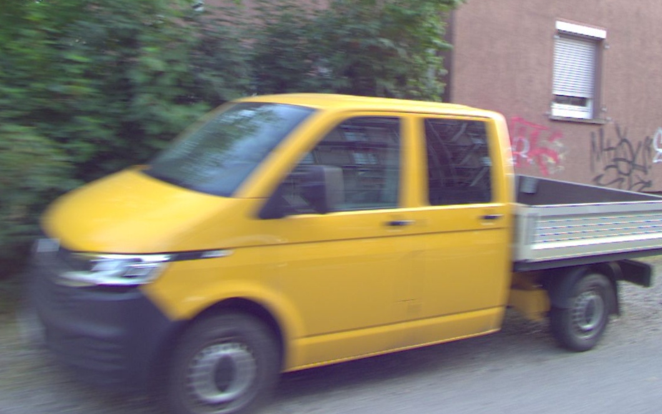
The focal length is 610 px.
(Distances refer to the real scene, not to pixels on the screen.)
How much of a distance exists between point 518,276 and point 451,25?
4047mm

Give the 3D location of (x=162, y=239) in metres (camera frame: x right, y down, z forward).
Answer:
(-0.89, 0.16, 3.22)

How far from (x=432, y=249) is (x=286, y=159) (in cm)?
125

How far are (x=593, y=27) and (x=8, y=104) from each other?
8678mm

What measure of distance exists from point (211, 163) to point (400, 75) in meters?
4.26

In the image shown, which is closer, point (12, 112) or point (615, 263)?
point (12, 112)

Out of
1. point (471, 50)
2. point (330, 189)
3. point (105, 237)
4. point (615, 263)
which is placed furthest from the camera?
point (471, 50)

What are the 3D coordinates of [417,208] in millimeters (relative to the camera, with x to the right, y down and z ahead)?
(575, 8, 4156)

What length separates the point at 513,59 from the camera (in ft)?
29.2

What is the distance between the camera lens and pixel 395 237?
13.4ft

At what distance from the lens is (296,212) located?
3.64 meters

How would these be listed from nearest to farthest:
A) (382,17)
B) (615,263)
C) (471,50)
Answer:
(615,263), (382,17), (471,50)

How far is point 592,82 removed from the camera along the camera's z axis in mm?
10201

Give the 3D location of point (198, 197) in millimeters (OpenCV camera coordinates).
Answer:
(-732, -52, 3371)

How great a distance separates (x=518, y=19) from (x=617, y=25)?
2485mm

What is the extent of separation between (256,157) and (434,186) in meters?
1.77

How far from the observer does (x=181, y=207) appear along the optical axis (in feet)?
10.9

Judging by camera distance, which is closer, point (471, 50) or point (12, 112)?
point (12, 112)

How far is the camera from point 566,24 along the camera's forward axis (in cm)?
960

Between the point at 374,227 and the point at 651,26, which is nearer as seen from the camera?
the point at 374,227

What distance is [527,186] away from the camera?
23.6ft

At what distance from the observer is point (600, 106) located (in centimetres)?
1022

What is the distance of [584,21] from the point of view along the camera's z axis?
32.2 ft
